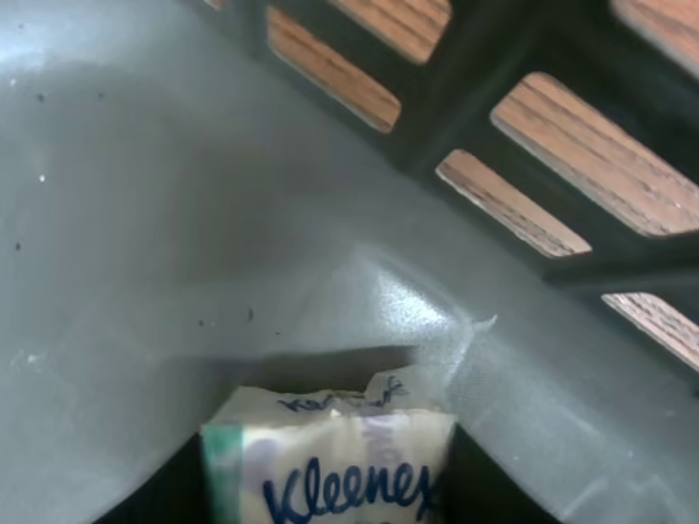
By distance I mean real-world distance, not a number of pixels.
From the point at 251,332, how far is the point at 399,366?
0.114 feet

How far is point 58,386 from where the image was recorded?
10.5 centimetres

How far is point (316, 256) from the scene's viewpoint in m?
0.11

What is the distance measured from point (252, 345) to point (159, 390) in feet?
0.08

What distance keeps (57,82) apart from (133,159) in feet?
0.09

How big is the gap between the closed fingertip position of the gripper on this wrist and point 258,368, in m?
0.02

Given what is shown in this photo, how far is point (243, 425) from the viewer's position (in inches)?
2.95

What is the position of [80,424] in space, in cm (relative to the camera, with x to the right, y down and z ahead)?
(-6.1, 3.7, 10.5)

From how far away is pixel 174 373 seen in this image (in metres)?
0.11

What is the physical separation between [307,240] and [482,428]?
5.8 cm

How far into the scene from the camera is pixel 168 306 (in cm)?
10.7

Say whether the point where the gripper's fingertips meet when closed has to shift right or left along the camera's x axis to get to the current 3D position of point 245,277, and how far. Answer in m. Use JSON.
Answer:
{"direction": "left", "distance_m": 0.020}

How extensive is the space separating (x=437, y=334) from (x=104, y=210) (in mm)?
82

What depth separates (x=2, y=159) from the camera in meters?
0.11

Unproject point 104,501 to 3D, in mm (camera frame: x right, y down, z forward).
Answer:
(-56, 55, 105)

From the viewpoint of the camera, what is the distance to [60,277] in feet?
0.35

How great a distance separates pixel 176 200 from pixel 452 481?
0.268 ft

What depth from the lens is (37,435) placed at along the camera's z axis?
0.10 metres

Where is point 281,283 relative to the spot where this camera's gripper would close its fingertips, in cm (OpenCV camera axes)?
(-1.2, -2.9, 1.3)

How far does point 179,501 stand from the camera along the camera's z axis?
60 millimetres

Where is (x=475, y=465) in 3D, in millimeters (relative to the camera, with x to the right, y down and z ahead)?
(18, 30, 69)
